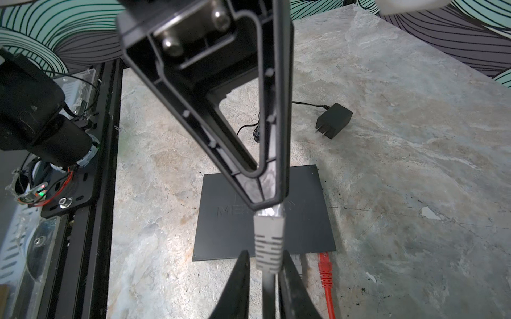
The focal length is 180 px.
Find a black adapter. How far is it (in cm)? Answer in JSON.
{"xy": [334, 124], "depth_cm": 28.5}
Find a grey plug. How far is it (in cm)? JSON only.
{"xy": [268, 240], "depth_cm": 7.6}
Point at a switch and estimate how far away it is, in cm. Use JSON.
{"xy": [229, 234], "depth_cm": 21.0}
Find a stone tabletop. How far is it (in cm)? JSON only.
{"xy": [387, 165], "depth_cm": 27.0}
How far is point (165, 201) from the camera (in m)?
0.265
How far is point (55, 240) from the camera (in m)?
0.243
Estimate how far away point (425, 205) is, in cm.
23.5
